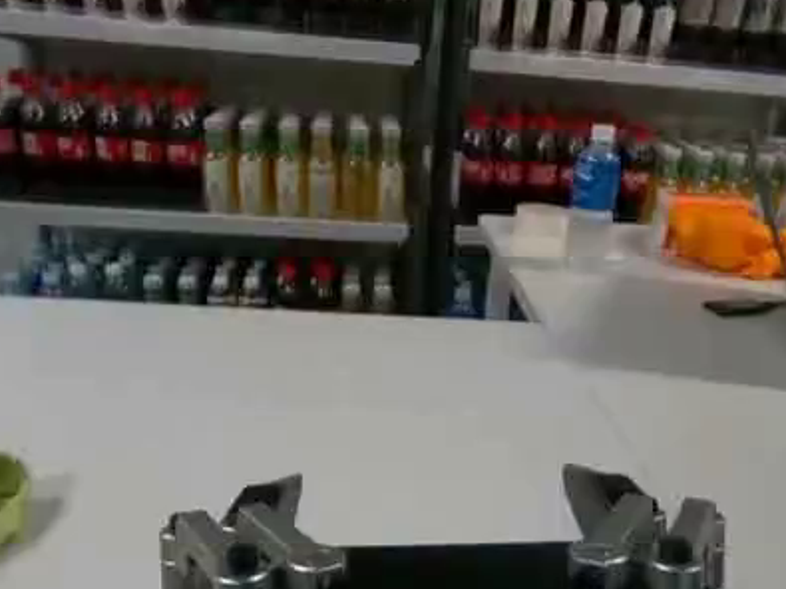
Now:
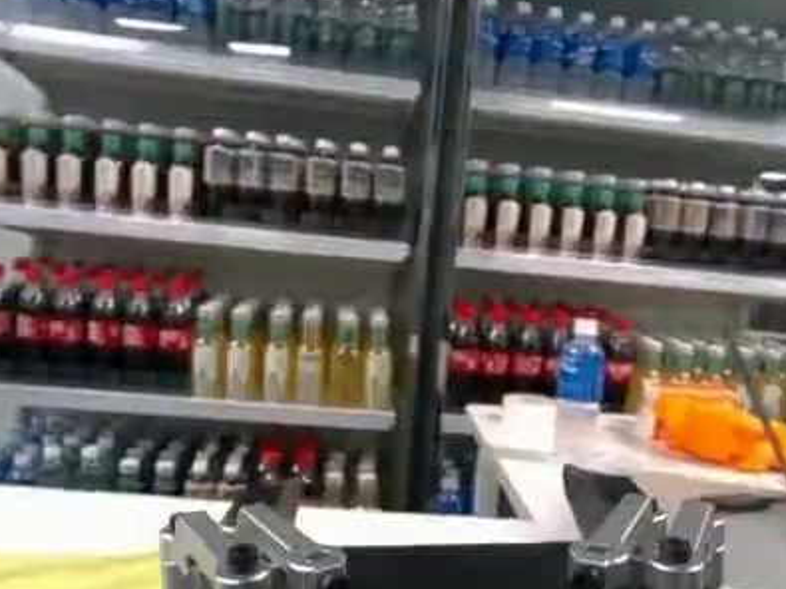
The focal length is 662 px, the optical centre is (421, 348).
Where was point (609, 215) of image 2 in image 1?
[636, 9]
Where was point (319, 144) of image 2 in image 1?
out of view
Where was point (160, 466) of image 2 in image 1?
[182, 281]
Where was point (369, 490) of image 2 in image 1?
[384, 299]
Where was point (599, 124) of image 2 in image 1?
out of view
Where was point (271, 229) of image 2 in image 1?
[273, 31]
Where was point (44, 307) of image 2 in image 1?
[48, 123]
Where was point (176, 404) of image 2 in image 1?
[192, 221]
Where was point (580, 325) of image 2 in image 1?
[597, 131]
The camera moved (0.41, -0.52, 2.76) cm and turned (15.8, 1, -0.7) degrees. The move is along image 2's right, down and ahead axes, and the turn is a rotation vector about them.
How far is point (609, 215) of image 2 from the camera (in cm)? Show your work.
Match in image 1: (636, 9)
Lens distortion: small
With the camera's turn undone = (636, 9) rotated by (-15.8, -1, 0.7) degrees = (607, 219)
Parallax in y = 219 - 215 = 4 px, too small to triangulate
Depth ~ 146.0 cm
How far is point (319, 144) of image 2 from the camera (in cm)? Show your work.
Match in image 1: out of view, so can't triangulate
Depth ~ 139.9 cm
